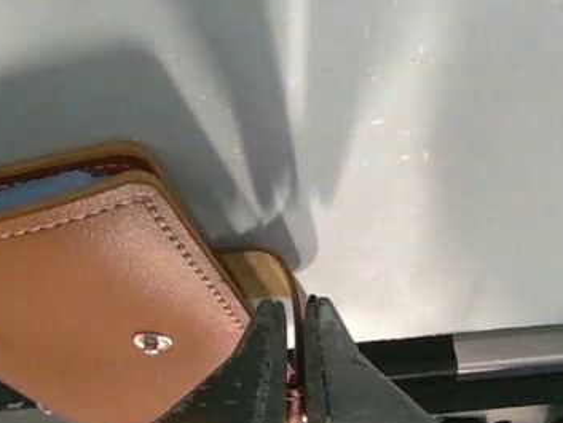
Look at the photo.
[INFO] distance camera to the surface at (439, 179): 144 millimeters
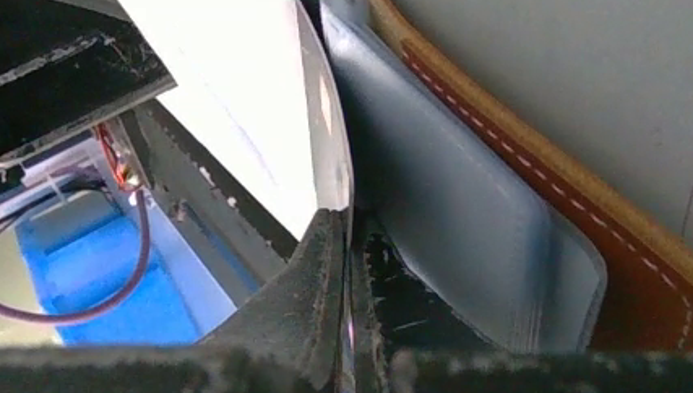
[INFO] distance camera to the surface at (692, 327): 94 millimeters
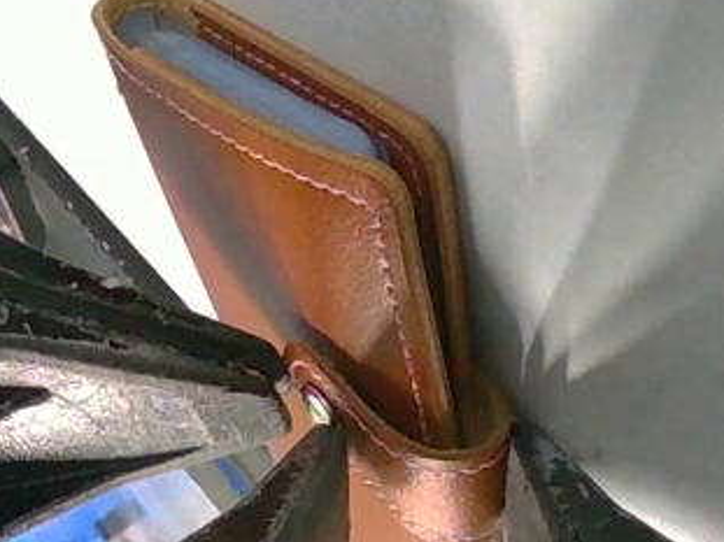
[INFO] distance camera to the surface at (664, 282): 101 millimeters
